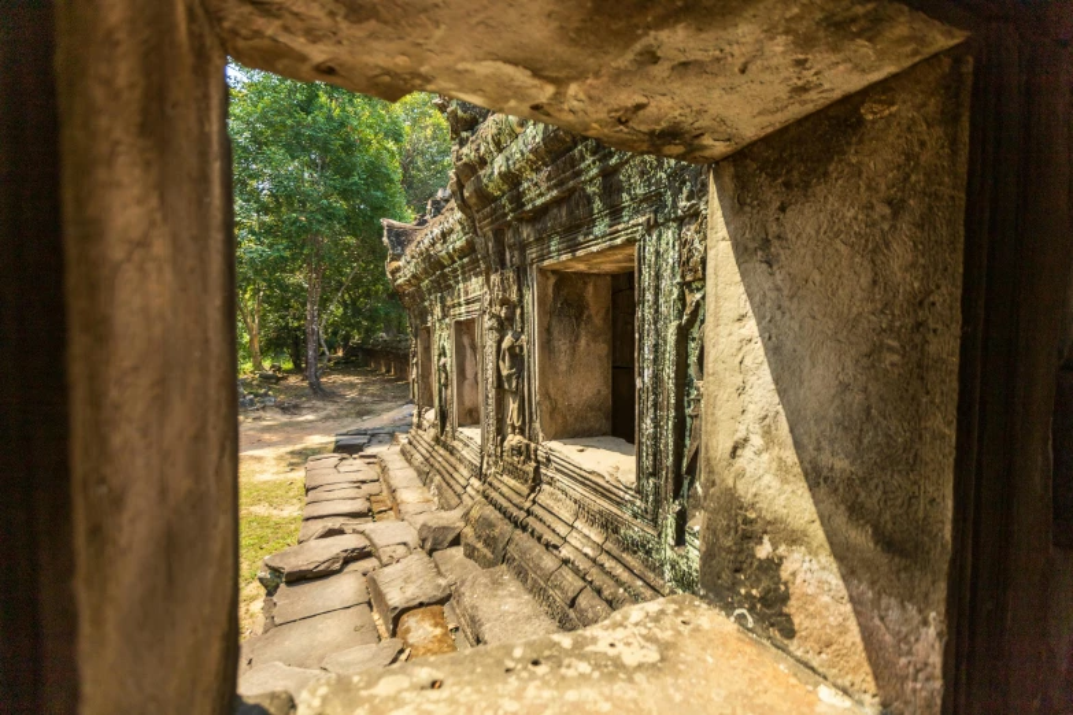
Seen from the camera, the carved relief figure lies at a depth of 13.0 feet.
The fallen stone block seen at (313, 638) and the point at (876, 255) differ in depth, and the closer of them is the point at (876, 255).
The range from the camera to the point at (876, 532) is 4.4 feet.
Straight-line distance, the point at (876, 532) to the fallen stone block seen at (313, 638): 9.8 feet.
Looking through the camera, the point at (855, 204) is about 4.5 feet away.
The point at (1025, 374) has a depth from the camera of 4.0 feet.
